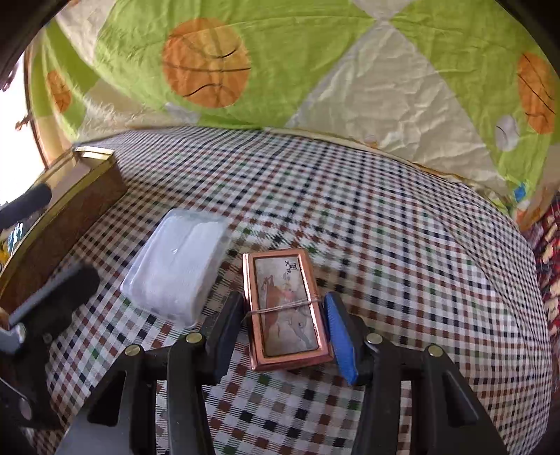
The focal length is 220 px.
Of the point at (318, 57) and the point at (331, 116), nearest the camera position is the point at (318, 57).
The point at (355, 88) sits 216 millimetres from the camera.
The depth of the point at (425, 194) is 230 millimetres.
